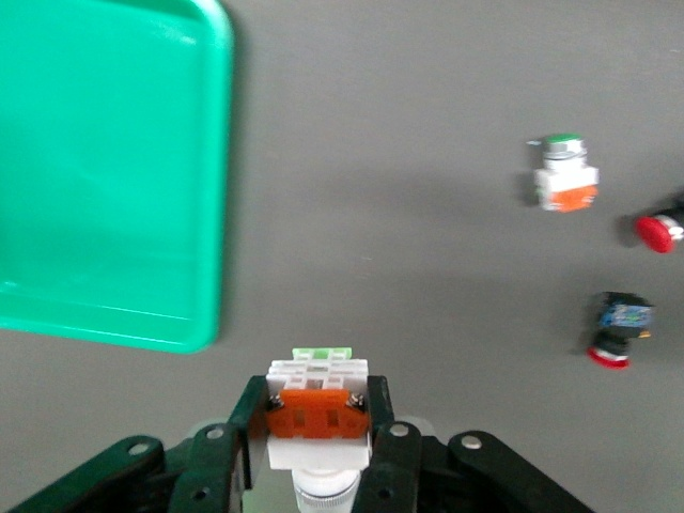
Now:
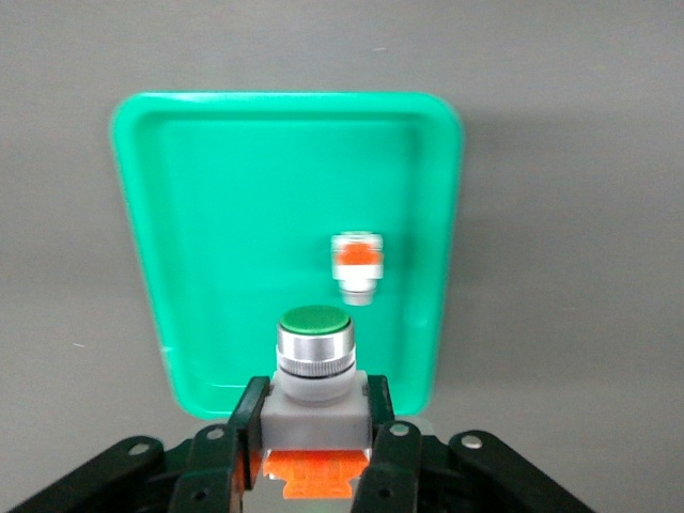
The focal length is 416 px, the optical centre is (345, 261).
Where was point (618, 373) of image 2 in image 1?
[422, 338]
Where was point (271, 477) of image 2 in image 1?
moved
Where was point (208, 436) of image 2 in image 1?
on the gripper
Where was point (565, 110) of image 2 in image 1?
[353, 35]
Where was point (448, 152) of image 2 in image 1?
[219, 49]
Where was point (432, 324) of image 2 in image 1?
[214, 243]
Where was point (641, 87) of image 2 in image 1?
[426, 24]
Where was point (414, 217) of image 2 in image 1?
[203, 127]
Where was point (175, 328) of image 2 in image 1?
out of view
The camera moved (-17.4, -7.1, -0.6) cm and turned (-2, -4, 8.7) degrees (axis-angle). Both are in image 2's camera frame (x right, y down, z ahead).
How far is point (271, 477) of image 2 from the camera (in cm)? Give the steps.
Same point in image 1: it moved, so can't triangulate
Estimated depth: about 14.6 cm
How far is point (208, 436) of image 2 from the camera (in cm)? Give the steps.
Same point in image 1: it moves with the camera, so can't triangulate
Estimated depth: about 11.6 cm
